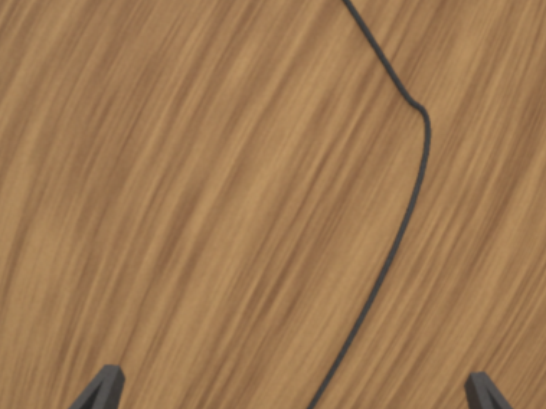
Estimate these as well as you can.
between the surface at (242, 376) and the surface at (6, 236) which is further from camera The surface at (242, 376)
How far is the surface at (242, 376) to the surface at (283, 403)? No need to be exact. 0.03 m
What depth does the camera see the surface at (190, 68) at? No need to be exact. 0.18 m
